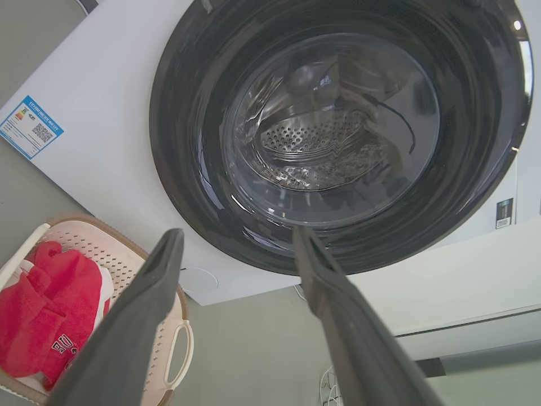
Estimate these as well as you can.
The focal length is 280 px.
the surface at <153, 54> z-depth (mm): 309
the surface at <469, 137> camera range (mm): 357
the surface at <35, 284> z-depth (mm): 299
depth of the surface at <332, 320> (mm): 71
